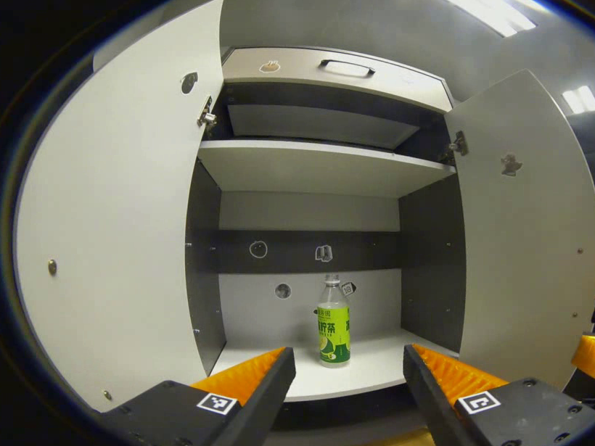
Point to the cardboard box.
Not in the image

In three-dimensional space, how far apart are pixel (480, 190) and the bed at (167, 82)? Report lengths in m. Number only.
Not in this picture

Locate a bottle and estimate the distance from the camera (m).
(334, 331), 0.393 m

